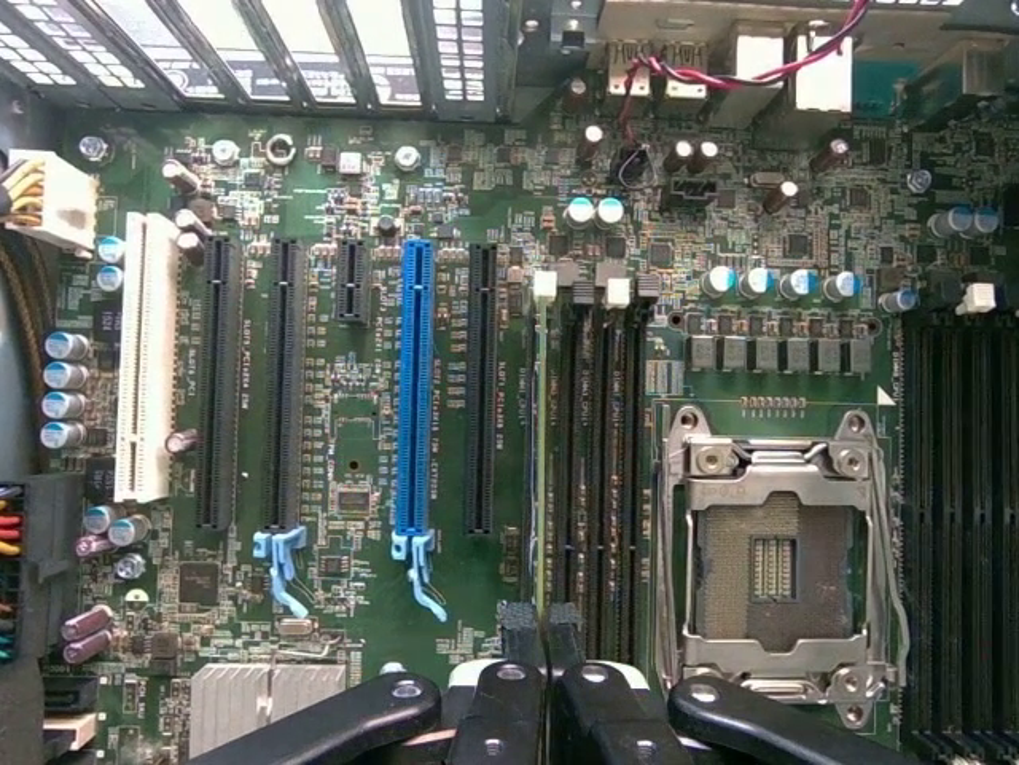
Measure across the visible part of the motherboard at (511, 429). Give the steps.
Physical span ≈ 27.2 cm
Opposite edges: (58, 440), (905, 420)
Apparent span = √((905 - 58)² + (440 - 420)²) = 847 px
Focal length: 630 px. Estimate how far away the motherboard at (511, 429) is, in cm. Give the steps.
Distance = focal length · physical span / apparent span = 630 · 27.2 / 847 = 20.2 cm
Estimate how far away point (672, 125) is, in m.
0.208
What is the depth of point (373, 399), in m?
0.202
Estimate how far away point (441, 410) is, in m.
0.203
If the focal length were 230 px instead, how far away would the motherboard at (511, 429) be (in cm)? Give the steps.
Distance = focal length · physical span / apparent span = 230 · 27.2 / 847 = 7.4 cm
